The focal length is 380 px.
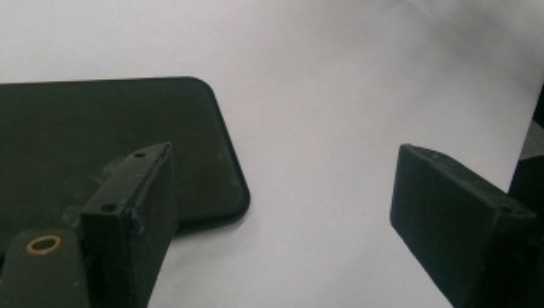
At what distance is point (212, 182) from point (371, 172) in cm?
9.7

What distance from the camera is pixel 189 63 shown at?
0.673ft

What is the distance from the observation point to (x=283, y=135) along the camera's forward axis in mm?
204

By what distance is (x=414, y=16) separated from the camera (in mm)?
324

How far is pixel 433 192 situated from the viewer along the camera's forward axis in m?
0.092

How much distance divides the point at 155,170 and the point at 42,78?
119mm

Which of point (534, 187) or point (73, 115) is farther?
point (534, 187)

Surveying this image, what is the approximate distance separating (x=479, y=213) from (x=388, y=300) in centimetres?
11.4

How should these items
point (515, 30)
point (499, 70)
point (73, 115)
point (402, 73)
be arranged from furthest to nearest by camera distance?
1. point (515, 30)
2. point (499, 70)
3. point (402, 73)
4. point (73, 115)

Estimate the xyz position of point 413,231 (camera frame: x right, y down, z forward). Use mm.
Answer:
(36, 20, 100)

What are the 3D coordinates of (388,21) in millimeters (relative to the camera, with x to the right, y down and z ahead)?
(91, -104, 304)

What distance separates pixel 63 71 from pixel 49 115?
0.113ft

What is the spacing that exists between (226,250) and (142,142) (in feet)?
0.191

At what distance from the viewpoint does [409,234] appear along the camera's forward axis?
4.00 inches

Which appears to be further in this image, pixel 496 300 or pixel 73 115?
pixel 73 115

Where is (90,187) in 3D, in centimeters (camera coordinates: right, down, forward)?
(-7.0, 1.3, 14.0)

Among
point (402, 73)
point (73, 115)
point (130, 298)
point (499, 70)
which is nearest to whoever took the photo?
point (130, 298)

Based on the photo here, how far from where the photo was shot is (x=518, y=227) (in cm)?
7.3

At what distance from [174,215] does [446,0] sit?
0.354m

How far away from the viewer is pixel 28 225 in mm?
124

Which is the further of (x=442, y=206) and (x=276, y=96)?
(x=276, y=96)

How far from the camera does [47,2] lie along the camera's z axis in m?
0.190

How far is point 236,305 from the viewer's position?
0.487ft
